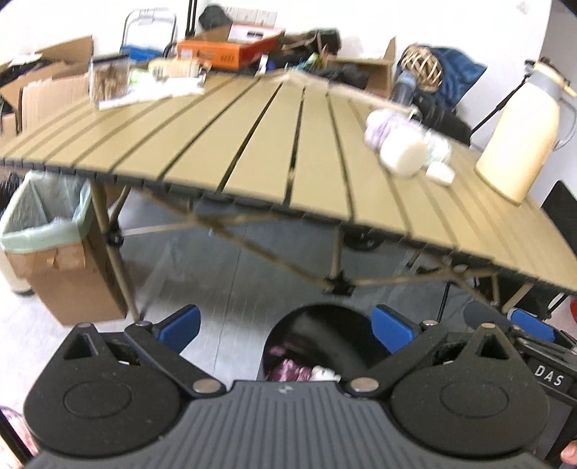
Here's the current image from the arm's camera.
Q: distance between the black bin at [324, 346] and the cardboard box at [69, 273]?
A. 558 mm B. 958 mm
A
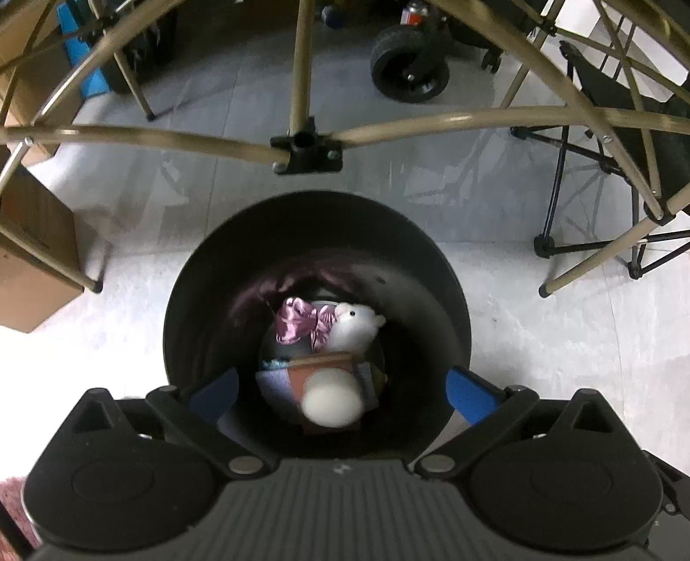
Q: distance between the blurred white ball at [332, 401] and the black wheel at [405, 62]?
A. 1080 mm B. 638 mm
B
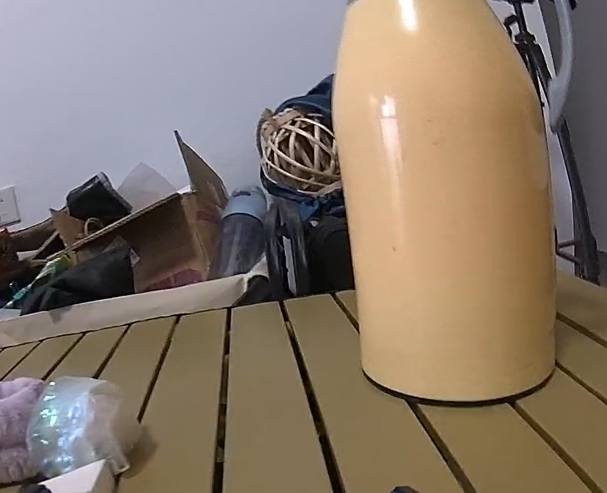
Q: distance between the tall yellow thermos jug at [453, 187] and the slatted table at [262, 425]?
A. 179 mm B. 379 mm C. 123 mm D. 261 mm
A
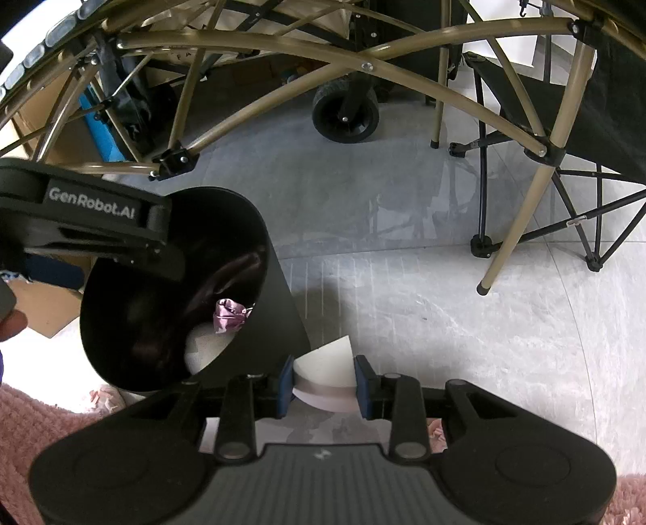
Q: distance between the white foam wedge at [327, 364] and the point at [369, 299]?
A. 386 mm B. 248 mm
A
